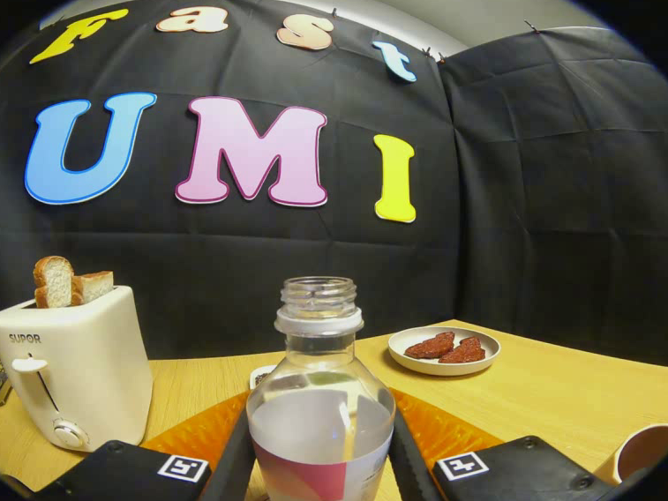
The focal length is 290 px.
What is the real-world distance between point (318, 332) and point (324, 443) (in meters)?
0.05

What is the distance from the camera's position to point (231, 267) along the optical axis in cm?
55.3

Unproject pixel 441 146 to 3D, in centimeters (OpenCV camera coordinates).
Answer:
(40.5, -45.6, 98.0)

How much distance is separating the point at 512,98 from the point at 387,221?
87.0 centimetres

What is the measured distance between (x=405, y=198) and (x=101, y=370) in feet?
2.77

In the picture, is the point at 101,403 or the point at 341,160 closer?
the point at 101,403

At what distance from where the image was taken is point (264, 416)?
87mm

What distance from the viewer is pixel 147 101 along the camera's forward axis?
1.467 feet

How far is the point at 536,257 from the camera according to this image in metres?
0.83

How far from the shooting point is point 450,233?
38.38 inches

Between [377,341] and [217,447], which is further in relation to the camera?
[377,341]

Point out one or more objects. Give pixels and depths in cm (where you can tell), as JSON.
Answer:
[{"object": "brown cup", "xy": [645, 450]}, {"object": "white toaster", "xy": [77, 369]}, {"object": "orange placemat", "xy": [195, 432], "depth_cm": 8.4}, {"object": "clear bottle", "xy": [319, 425]}]

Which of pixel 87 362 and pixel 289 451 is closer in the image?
pixel 289 451

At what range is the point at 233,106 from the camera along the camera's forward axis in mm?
555

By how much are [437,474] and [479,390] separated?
0.34m

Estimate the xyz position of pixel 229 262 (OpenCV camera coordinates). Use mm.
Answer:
(-207, 25, 551)

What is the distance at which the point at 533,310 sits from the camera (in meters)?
0.81

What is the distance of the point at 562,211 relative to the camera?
75.3 centimetres
